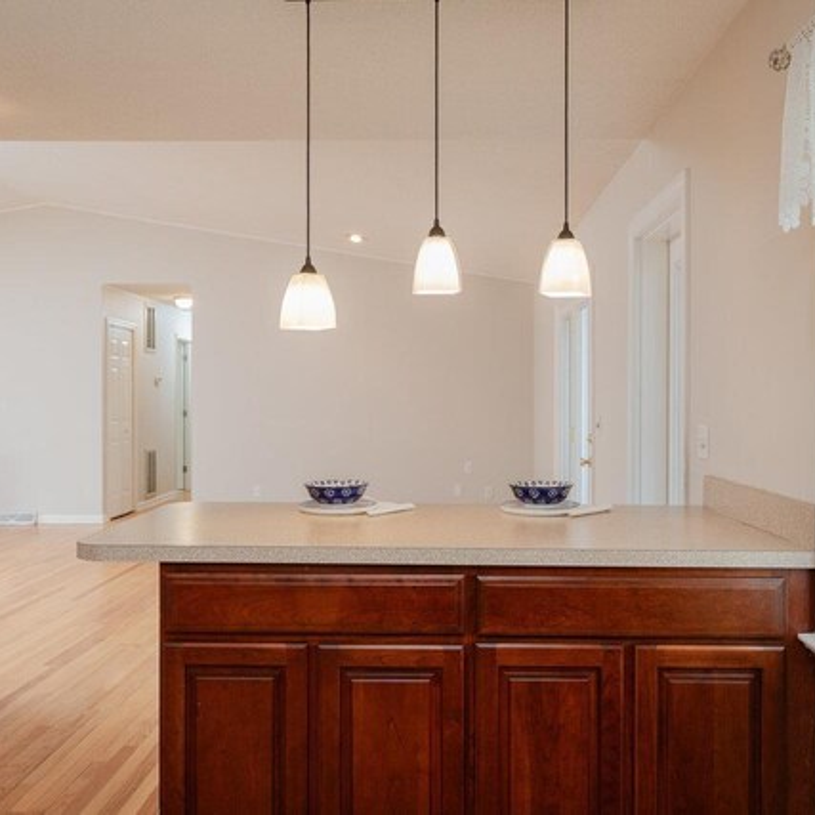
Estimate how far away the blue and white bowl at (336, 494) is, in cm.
238.9
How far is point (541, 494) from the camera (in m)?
2.381
